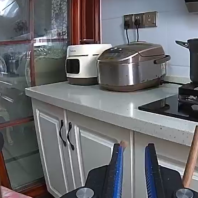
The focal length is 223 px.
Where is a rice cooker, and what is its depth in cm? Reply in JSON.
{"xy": [132, 67], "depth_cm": 96.2}
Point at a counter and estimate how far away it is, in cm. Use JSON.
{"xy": [116, 107], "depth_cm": 75.0}
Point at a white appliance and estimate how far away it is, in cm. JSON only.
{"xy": [82, 64], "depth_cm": 114.7}
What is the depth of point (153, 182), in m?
0.09
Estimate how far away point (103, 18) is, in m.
1.51
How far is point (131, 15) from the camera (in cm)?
133.5
